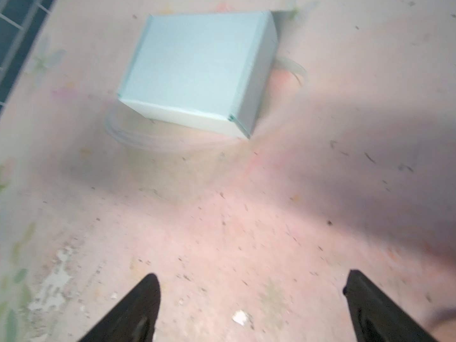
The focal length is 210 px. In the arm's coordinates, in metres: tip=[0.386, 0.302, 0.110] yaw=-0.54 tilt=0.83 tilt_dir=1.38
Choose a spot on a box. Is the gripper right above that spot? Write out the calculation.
Box: at (195, 79)
Spot straight below the gripper: (288, 258)
Error right in the image ≈ -0.071 m
Error up in the image ≈ 0.150 m
Image right, in the arm's axes = (cos(yaw), sin(yaw)) = (cos(-0.54), sin(-0.54)) = (0.858, -0.514)
Image up, in the arm's axes = (-sin(yaw), cos(yaw)) = (0.514, 0.858)
Move = error right · image right + error up · image up = -0.071 · (0.858, -0.514) + 0.150 · (0.514, 0.858) = (0.016, 0.165) m
Target = tip + move = (0.386, 0.302) + (0.016, 0.165) = (0.402, 0.467) m
Length of the move = √(0.016² + 0.165²) = 0.166 m
Lined up (within 0.02 m)? 0.166 ≥ 0.02, so no
